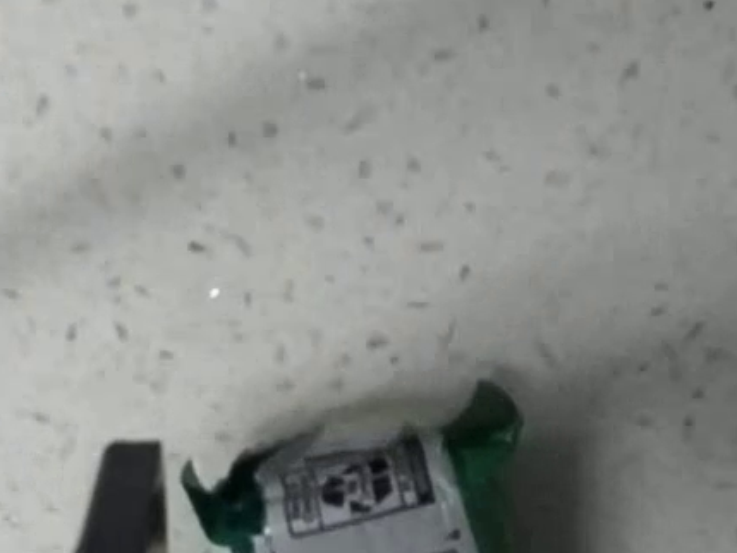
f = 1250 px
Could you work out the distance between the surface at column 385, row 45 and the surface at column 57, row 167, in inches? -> The distance is about 2.1 in.
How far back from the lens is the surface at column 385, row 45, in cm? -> The surface at column 385, row 45 sits about 18.5 cm away.
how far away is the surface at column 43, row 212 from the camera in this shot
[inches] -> Maybe 7.6 in.
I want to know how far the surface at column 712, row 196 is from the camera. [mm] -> 193 mm from the camera.
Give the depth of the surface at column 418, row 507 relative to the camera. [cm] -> 18.6 cm or so.
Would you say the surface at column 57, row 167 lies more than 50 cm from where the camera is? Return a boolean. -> False
